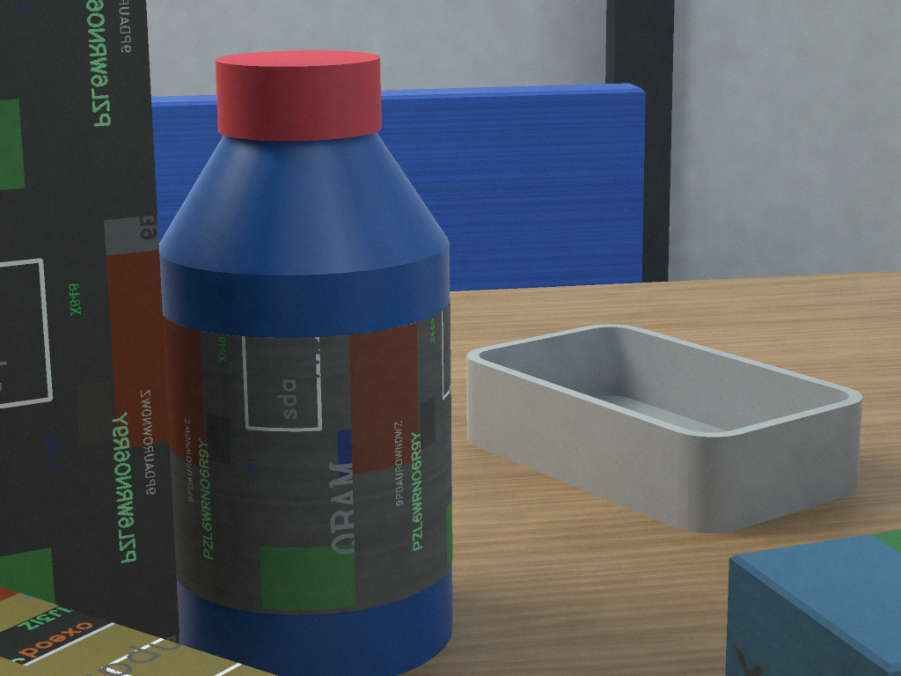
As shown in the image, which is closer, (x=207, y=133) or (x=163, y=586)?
(x=163, y=586)

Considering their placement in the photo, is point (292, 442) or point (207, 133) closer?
point (292, 442)

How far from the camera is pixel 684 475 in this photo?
394 mm

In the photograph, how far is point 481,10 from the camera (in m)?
2.763

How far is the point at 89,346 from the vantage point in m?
0.261

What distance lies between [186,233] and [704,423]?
0.640ft

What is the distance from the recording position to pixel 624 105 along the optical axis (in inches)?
81.23

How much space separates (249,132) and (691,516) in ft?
0.481

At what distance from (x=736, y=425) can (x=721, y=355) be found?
19mm

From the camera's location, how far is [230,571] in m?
0.318

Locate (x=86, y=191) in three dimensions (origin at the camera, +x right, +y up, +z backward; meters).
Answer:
(-0.053, 0.021, -0.255)

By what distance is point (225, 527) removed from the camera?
31.6 cm

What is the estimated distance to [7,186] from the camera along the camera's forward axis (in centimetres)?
25.0

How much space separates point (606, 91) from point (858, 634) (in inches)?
72.49

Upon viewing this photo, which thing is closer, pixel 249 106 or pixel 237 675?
pixel 237 675

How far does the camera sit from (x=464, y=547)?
389 millimetres

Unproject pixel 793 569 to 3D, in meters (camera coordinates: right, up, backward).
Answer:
(0.054, -0.036, -0.274)

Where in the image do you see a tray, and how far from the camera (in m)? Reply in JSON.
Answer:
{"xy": [658, 451], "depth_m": 0.400}
